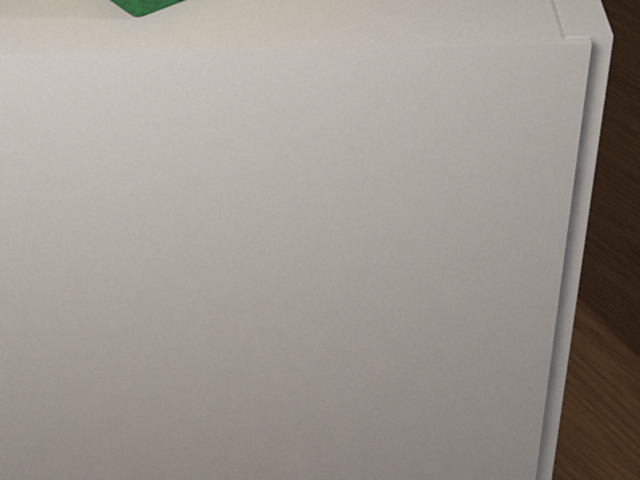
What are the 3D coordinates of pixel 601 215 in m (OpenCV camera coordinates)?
(0.466, -0.041, 2.353)

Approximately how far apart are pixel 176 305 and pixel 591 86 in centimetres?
14.9

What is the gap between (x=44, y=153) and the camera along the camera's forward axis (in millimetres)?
421

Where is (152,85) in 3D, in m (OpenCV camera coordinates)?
(-0.048, -0.044, 0.407)

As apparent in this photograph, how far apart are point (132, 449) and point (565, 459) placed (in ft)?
4.925

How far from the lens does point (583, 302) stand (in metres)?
2.183

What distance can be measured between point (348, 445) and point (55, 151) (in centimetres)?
15.5

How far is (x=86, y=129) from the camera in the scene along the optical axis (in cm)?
41.6

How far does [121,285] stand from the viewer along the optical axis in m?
0.453

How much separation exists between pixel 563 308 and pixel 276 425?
107 millimetres

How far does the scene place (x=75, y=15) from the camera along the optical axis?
0.416 metres

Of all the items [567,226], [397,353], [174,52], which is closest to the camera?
[174,52]

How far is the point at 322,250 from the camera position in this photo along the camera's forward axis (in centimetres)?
44.6

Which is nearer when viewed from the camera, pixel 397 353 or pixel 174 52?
pixel 174 52

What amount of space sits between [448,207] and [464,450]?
109mm

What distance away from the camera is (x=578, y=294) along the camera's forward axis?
2.197 meters

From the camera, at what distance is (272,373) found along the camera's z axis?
0.479 m

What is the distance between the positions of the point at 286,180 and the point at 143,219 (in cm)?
4.6

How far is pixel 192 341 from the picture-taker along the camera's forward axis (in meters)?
0.469

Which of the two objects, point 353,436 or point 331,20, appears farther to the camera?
point 353,436

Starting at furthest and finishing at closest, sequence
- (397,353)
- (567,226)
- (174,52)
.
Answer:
(397,353) > (567,226) > (174,52)

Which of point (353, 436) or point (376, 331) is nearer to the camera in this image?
point (376, 331)

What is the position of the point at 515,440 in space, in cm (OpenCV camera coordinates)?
(6.9, 7.1, 50.2)
